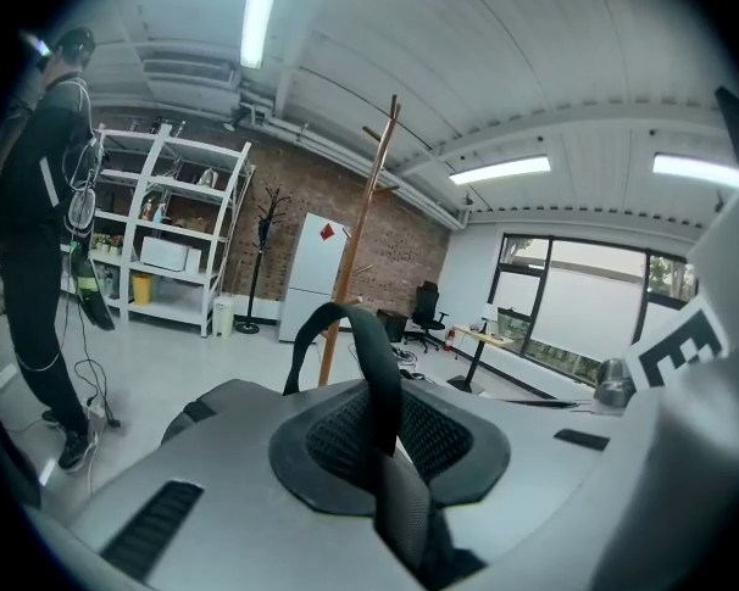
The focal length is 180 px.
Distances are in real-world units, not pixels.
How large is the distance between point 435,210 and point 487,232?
1174mm

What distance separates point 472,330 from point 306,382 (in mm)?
1778

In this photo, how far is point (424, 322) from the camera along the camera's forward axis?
3.018 m

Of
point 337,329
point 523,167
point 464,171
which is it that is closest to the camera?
point 337,329

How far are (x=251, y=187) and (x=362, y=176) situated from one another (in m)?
1.557

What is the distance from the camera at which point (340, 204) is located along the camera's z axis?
245.0 centimetres

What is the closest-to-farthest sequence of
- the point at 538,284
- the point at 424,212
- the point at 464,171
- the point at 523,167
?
the point at 523,167 → the point at 464,171 → the point at 538,284 → the point at 424,212

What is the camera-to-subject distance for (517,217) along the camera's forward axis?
2.407 metres

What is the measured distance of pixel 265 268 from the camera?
7.165 feet

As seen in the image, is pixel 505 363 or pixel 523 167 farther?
pixel 505 363

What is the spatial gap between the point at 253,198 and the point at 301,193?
2.032 feet

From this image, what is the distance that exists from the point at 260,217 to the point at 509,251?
4.002 meters

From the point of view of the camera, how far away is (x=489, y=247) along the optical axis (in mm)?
3017

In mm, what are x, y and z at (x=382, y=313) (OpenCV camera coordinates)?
(209, 302, 3001)

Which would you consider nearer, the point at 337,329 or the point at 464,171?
the point at 337,329

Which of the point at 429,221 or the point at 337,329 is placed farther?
the point at 429,221

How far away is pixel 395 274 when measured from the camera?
3208 millimetres

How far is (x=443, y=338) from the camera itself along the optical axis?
3.517 m

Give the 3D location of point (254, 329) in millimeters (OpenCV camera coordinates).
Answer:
(-1382, 411, 2009)

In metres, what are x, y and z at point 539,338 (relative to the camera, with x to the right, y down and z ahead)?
(2.691, 0.700, 2.224)

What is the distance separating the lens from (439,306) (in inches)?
147.20

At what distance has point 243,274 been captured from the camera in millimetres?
2065

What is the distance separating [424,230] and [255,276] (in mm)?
2930
